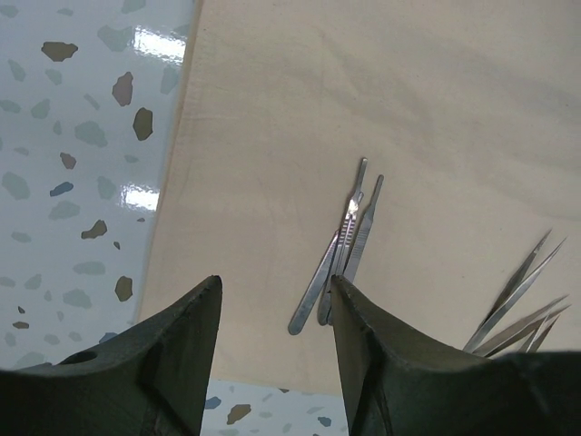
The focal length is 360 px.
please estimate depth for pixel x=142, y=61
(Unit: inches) 8.5 inches.
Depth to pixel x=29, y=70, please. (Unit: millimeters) Roughly 209 millimeters from the viewpoint.
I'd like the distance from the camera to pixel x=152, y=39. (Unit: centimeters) Pixel x=152, y=39 sits about 21.4 centimeters away.
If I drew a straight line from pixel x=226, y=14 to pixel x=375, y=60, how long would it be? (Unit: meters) ~0.099 meters
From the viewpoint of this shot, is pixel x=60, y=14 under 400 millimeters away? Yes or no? yes
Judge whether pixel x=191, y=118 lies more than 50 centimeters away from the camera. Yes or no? no
